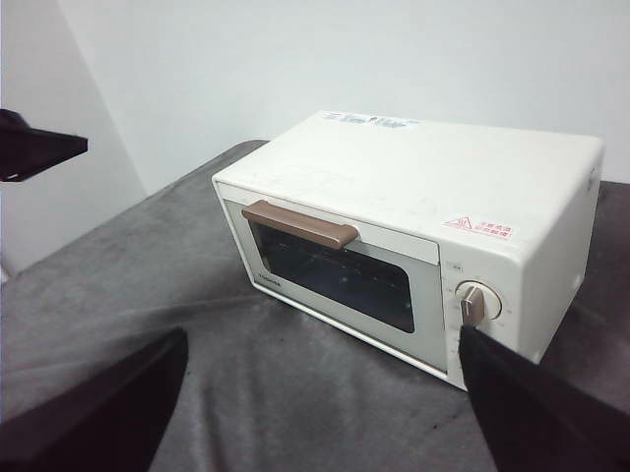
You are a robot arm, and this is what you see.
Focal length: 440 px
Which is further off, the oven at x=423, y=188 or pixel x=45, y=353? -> pixel x=45, y=353
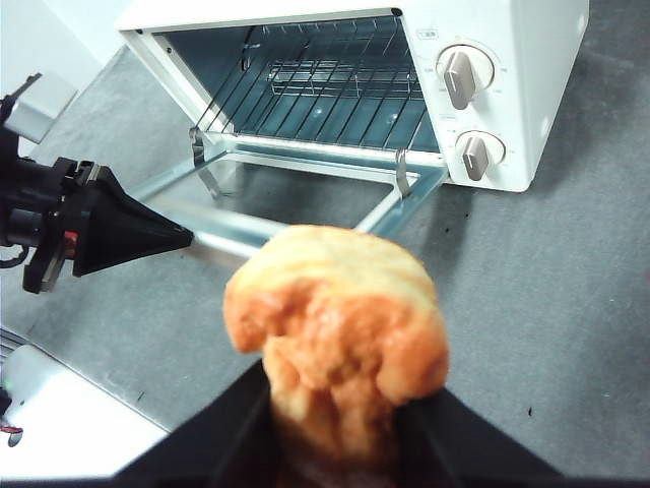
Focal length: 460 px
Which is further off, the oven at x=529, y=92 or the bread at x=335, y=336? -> oven
